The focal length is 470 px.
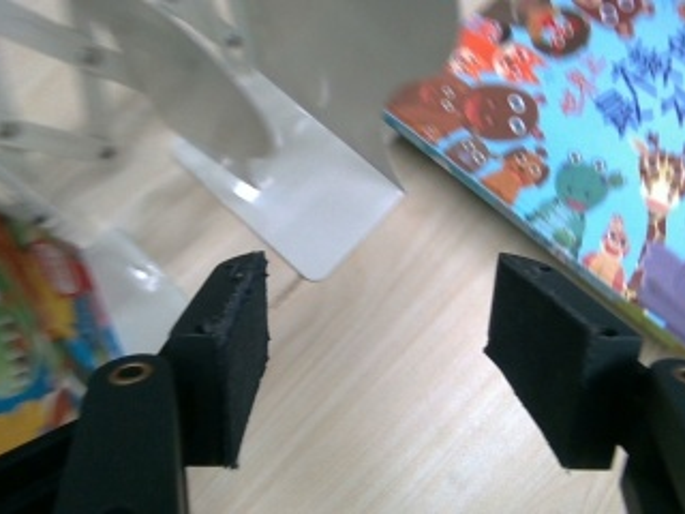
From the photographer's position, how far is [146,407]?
60 mm

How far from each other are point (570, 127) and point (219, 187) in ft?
0.721

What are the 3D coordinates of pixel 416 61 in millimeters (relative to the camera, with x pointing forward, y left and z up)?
(196, -31, 83)

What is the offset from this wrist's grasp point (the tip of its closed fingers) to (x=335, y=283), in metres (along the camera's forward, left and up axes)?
(0.172, 0.014, -0.009)

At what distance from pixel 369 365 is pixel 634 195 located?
18.1 cm

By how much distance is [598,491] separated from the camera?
256 millimetres

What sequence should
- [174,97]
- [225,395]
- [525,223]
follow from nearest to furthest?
[225,395] < [174,97] < [525,223]

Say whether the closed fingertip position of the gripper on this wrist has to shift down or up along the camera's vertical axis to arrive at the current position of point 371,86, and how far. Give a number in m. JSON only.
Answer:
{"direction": "up", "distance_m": 0.094}

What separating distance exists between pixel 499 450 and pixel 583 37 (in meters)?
0.263

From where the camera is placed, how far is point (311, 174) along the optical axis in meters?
0.303

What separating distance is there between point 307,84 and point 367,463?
224mm

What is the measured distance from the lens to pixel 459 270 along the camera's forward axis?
28.9 cm

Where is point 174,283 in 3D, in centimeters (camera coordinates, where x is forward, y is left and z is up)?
(28.3, 10.3, -1.6)

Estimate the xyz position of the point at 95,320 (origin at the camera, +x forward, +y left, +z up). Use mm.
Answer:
(259, 139, -35)

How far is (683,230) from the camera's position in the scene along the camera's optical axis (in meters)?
0.260

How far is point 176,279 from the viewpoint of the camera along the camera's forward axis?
0.933 ft

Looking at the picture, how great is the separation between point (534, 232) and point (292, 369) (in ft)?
0.520

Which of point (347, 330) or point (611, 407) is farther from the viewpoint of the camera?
point (347, 330)

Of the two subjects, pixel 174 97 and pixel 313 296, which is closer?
pixel 174 97

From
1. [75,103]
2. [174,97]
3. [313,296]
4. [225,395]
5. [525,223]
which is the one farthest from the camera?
[75,103]

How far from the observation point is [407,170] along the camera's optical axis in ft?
1.009

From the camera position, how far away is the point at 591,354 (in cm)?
7.0

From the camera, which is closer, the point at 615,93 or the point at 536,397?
the point at 536,397

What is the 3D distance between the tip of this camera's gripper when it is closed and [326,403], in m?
0.172

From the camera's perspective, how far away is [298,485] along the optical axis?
25.5 centimetres

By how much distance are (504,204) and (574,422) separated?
0.671ft

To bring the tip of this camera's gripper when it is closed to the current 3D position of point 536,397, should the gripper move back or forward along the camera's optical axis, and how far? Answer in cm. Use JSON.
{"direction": "back", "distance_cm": 2.8}
